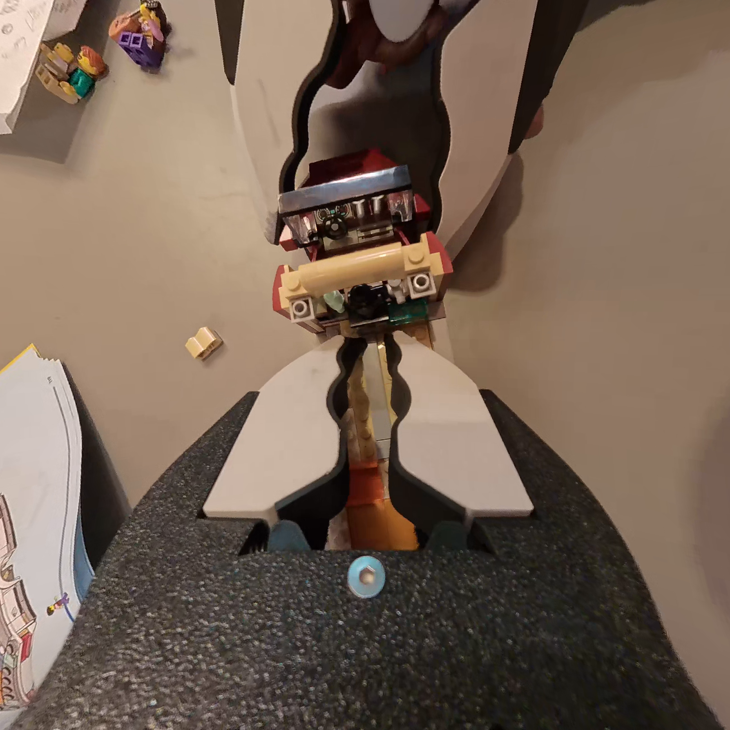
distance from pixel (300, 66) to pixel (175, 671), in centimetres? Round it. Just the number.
15
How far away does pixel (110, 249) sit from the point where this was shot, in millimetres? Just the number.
195
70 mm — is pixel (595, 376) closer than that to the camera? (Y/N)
N.
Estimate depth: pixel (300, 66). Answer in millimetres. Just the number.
102
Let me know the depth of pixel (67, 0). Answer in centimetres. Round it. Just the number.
19
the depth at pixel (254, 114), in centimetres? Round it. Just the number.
11
